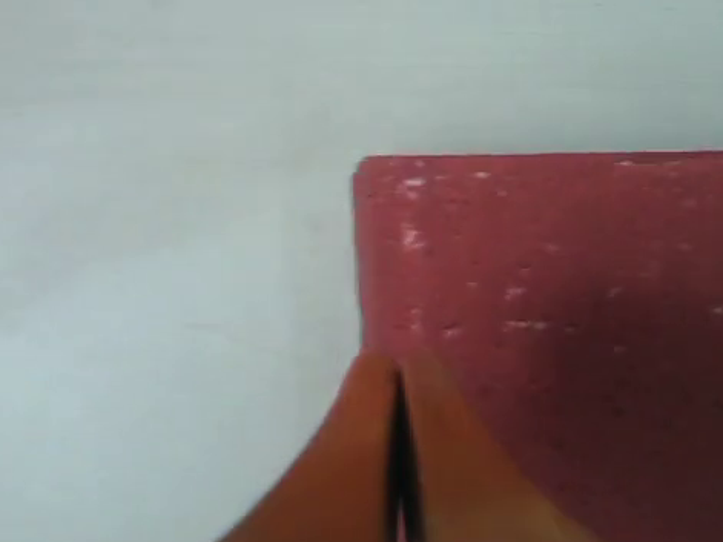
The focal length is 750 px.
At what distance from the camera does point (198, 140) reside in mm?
238

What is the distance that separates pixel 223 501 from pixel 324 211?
9.3cm

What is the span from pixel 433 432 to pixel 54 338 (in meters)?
0.174

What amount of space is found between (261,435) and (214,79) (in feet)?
0.369

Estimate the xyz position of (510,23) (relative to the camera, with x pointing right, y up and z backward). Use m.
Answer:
(0.050, 0.083, -0.249)

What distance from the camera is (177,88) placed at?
0.780 feet

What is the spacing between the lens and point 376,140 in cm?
24.4

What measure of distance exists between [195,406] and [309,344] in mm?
39

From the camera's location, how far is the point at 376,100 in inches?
9.60

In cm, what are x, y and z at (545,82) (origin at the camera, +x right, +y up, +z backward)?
(6.2, 6.4, -24.9)

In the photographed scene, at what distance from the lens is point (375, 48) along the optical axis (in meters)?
0.244

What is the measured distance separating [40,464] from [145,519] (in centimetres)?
3.5

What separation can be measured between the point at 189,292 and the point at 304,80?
0.076 m

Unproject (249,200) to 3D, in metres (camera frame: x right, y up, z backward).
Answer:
(-0.035, 0.022, -0.240)

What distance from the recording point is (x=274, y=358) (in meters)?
0.240

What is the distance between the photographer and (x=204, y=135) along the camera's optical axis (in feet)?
0.782

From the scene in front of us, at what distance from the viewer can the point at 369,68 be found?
24.4 cm

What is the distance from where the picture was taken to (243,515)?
23.8 cm
